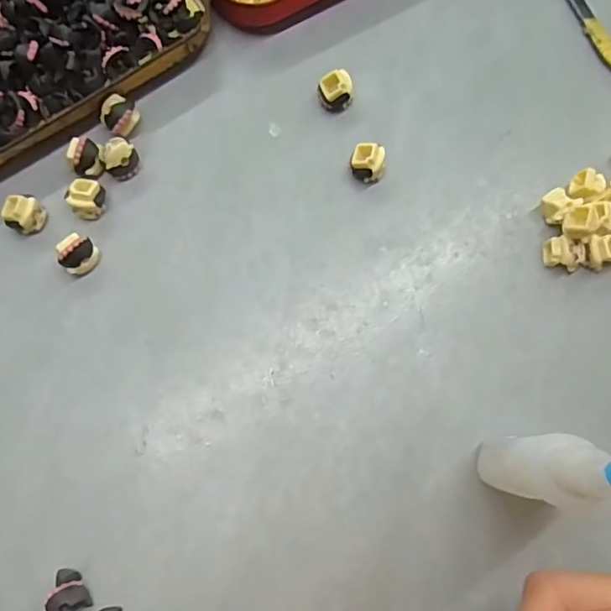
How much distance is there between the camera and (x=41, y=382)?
0.23 metres

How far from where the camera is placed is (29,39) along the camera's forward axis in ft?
0.84

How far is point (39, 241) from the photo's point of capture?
0.830ft

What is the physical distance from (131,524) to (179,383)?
0.194 feet

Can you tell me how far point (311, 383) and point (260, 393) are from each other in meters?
0.02

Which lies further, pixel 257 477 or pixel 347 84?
pixel 347 84

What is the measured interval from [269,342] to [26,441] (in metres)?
0.11

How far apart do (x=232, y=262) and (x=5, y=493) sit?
0.438 ft

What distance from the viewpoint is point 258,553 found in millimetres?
222

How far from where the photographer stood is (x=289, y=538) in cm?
22.3

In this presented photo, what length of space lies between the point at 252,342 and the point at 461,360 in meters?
0.09

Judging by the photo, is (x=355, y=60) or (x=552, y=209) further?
(x=355, y=60)

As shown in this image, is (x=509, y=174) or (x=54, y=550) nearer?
(x=54, y=550)

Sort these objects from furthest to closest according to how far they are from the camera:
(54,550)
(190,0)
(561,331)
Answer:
(190,0), (561,331), (54,550)

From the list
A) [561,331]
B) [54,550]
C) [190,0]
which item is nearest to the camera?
[54,550]

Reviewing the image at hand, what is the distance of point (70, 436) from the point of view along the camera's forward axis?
0.23m

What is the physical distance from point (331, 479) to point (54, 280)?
0.491 feet

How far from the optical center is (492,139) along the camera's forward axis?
26.6 cm

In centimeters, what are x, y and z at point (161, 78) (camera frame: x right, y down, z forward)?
(-7.0, -11.0, 26.9)

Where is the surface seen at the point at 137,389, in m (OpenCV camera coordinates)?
(-0.071, 0.035, 0.235)

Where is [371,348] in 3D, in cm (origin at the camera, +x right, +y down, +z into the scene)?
(2.9, 1.9, 24.1)

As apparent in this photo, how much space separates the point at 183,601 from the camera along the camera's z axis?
215 mm

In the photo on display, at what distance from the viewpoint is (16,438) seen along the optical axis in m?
0.23
